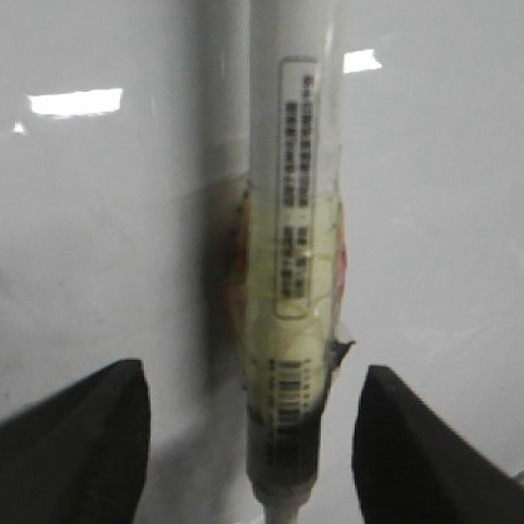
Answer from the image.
Quick one: fingertip distance to the marker at <291, 271>? Report lengths in millimetres. Answer in JSON. -> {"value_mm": 35}
